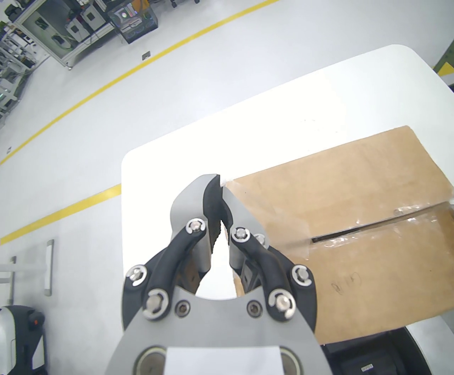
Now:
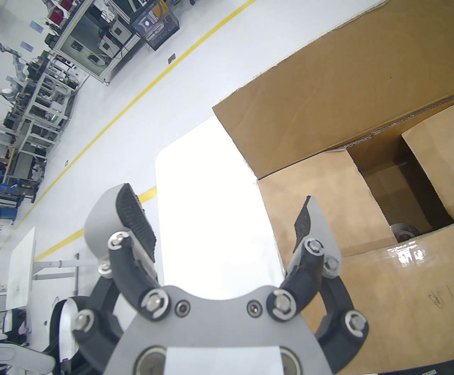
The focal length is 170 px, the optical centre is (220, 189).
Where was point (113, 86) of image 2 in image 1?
[76, 72]
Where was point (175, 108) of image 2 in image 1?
[145, 106]
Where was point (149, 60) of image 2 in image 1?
[121, 52]
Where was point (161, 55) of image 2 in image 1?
[134, 49]
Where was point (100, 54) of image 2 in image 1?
[66, 36]
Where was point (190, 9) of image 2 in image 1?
[171, 11]
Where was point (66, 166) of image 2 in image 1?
[8, 154]
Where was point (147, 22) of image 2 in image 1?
[123, 14]
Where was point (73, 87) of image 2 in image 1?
[29, 66]
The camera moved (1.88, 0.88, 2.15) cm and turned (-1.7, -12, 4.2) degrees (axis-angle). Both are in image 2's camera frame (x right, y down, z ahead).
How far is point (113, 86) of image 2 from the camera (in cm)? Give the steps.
Same point in image 1: (76, 72)
Lens distortion: too large to triangulate
Depth ≈ 262.7 cm
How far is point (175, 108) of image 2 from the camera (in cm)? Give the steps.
Same point in image 1: (145, 106)
Lens distortion: small
Without the rotation = (145, 106) rotated by (1.7, 12, -4.2) degrees = (178, 110)
Shift in x = 178 − 175 = 3 px, too small to triangulate
Depth ≈ 168.7 cm
